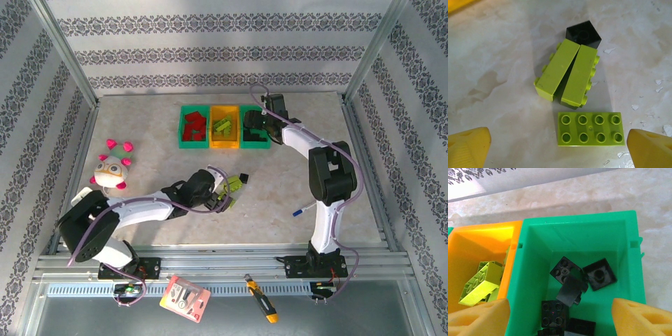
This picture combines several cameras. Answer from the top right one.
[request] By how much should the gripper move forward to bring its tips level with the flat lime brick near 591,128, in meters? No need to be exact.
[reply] Projected onto the approach axis, the distance from the fingertips to the flat lime brick near 591,128 comes to 0.03 m.
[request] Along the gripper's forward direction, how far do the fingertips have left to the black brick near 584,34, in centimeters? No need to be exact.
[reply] For the fingertips to be even with the black brick near 584,34, the arm must advance 10 cm.
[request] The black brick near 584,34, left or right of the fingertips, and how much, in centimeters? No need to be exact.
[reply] Seen from the wrist camera, the black brick near 584,34 is offset from the fingertips by 3 cm right.
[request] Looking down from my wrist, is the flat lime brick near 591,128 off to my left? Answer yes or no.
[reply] no
